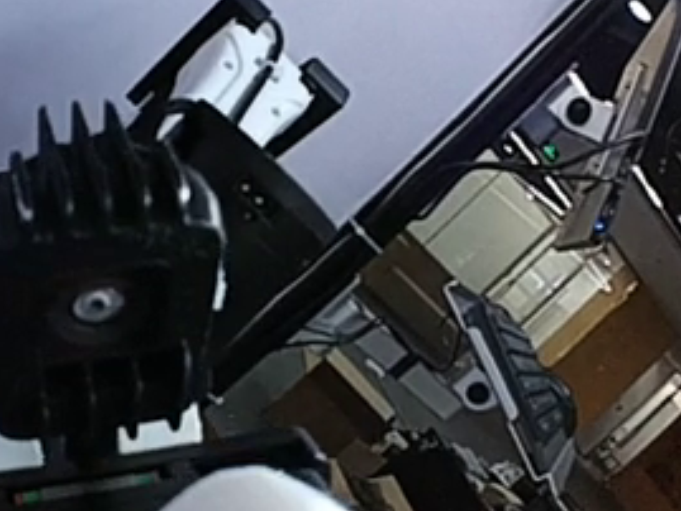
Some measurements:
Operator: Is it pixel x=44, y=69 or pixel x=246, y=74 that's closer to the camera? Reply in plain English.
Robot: Pixel x=246, y=74 is in front.
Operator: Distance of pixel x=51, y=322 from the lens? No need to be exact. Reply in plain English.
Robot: It's roughly 13 centimeters from the lens.
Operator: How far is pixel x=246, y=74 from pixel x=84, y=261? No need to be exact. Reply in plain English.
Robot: Around 33 centimeters.
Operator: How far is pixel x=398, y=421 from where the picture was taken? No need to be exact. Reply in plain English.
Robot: I'd estimate 389 centimeters.
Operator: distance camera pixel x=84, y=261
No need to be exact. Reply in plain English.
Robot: Estimated at 12 centimeters.
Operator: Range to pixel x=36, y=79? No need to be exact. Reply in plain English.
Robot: Its depth is about 63 centimeters.
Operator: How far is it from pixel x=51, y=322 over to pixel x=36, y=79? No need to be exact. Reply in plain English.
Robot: Estimated: 55 centimeters.
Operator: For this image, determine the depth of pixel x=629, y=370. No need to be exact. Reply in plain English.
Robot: Depth: 587 centimeters.
